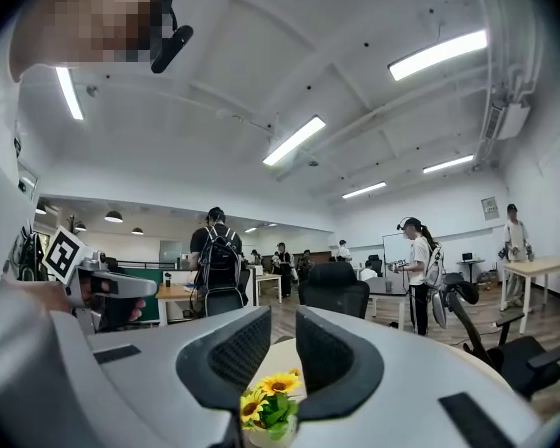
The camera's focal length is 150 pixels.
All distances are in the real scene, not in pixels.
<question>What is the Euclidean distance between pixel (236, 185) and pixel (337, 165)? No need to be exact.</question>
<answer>2.8 metres.</answer>
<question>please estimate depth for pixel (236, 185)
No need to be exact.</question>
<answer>3.7 metres.</answer>
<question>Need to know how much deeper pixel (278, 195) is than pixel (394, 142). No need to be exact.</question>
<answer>1.7 metres.</answer>
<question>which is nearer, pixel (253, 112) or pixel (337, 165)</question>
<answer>Pixel (253, 112).</answer>
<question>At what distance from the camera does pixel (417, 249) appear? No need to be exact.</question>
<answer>1.3 metres.</answer>
